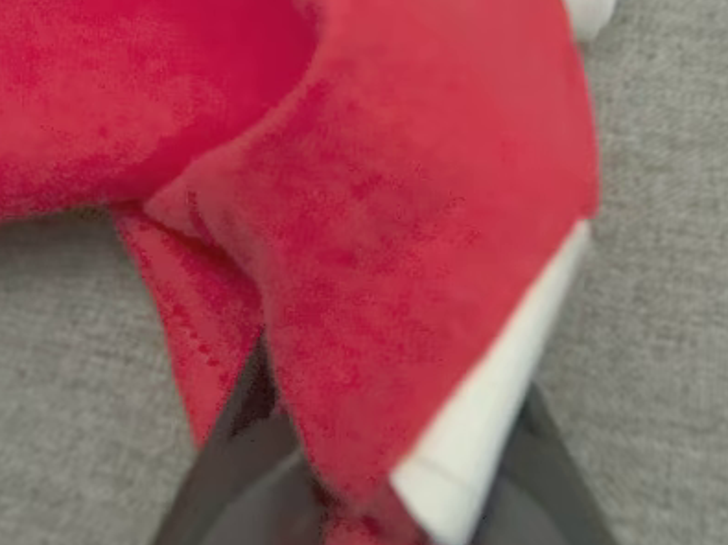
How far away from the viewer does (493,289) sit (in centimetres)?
7.2

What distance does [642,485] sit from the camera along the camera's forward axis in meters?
0.100

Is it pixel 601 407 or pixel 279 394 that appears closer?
pixel 279 394

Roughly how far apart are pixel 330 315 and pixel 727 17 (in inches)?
3.70

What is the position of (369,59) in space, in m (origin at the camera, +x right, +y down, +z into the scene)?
(0.000, -0.017, 0.070)

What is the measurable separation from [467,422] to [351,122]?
0.97 inches

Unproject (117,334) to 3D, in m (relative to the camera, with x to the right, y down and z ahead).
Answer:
(-0.031, 0.008, 0.115)

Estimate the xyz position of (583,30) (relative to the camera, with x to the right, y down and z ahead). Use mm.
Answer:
(31, -35, 129)

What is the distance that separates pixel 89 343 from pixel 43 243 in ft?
0.057

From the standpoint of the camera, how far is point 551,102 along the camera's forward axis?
3.17 inches

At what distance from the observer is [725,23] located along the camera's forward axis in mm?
135

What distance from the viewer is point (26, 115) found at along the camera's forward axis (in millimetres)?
105

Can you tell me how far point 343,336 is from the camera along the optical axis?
0.241ft

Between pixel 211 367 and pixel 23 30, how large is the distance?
46 mm

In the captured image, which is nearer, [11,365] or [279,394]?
[279,394]

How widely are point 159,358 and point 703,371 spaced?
0.064 metres

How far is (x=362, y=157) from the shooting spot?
0.071 meters

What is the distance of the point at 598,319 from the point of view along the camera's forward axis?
0.362ft

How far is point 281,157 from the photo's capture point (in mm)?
73
